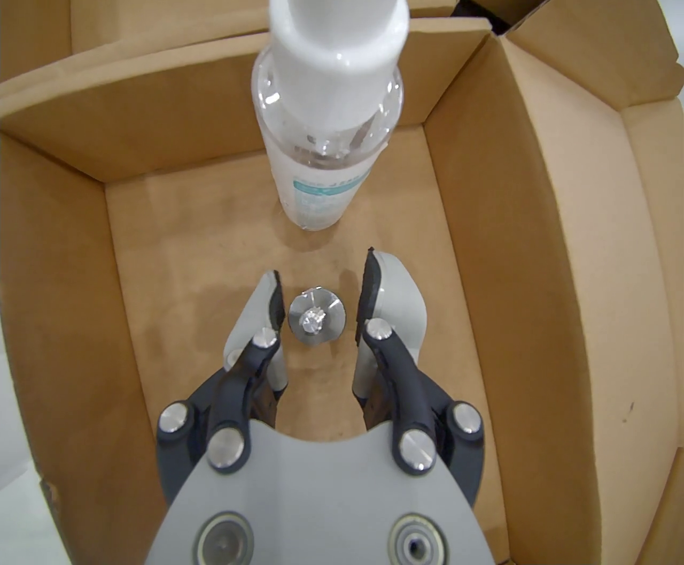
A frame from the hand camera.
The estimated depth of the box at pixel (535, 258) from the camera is 11.6 cm.
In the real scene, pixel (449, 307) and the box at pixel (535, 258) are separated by 6.1 cm, point to point.
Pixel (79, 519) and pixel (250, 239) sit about 14.5 cm from each other.
